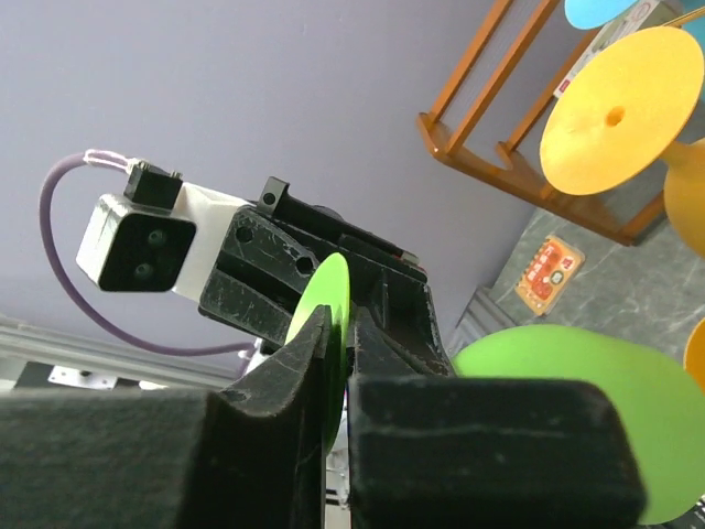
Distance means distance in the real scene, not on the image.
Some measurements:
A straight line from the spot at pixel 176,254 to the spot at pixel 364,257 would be 93 mm long.
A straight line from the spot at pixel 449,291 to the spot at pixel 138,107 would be 588 mm long.
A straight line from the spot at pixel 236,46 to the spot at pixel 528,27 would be 394 mm long.
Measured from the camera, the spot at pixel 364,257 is 208 mm away.
